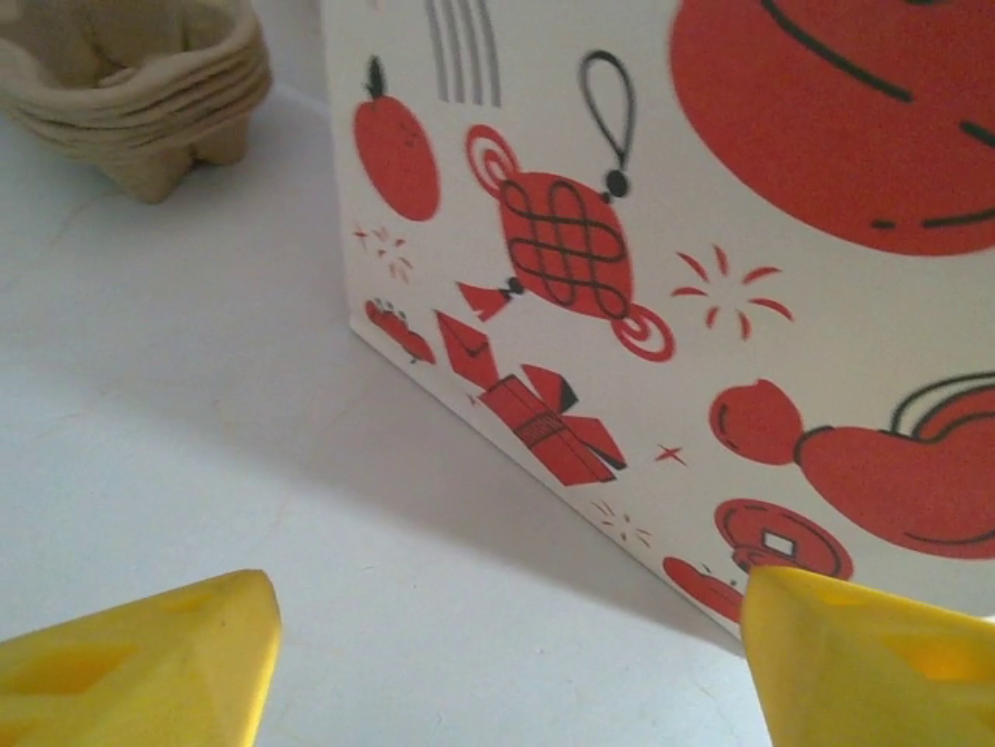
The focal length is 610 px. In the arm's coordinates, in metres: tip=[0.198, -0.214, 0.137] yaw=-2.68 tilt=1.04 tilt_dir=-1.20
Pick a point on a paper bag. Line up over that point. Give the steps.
Paper bag: pixel (624, 235)
Where the gripper would land: (454, 692)
Error right in the image ≈ 0.022 m
Error up in the image ≈ 0.067 m
Image right, in the arm's axes = (cos(yaw), sin(yaw)) = (cos(-2.68), sin(-2.68)) = (-0.895, -0.445)
Image up, in the arm's axes = (-sin(yaw), cos(yaw)) = (0.445, -0.895)
Move = error right × image right + error up × image up = 0.022 × (-0.895, -0.445) + 0.067 × (0.445, -0.895) = (0.010, -0.070) m
Goal = tip + move = (0.198, -0.214) + (0.010, -0.070) = (0.208, -0.284) m
Distance to move = √(0.010² + (-0.070)²) = 0.071 m
Lined up to begin with (within 0.02 m)? 0.071 ≥ 0.02, so no
